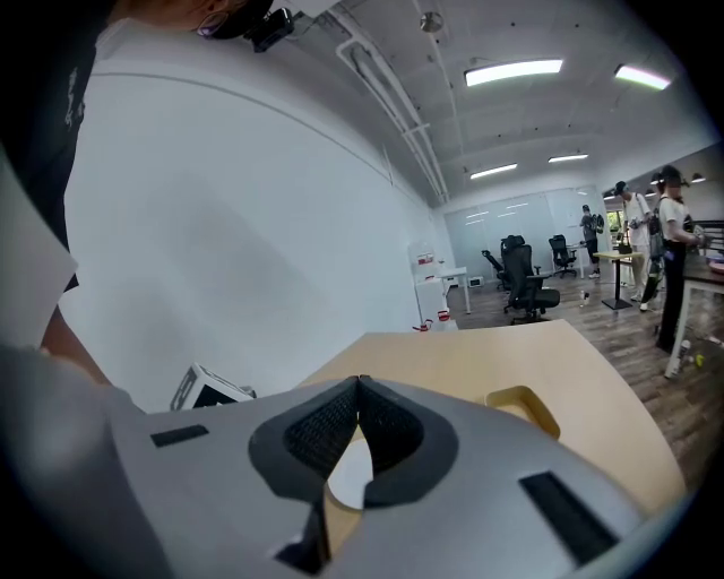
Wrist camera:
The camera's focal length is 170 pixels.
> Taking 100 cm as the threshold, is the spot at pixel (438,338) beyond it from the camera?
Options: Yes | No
No
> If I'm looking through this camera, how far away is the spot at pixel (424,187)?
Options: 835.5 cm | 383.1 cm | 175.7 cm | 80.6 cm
383.1 cm
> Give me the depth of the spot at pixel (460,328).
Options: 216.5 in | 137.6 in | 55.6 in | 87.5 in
87.5 in
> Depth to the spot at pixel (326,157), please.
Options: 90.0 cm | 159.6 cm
90.0 cm
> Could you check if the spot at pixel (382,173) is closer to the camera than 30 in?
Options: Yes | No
No
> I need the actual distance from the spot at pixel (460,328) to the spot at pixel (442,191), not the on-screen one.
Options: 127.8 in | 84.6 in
127.8 in
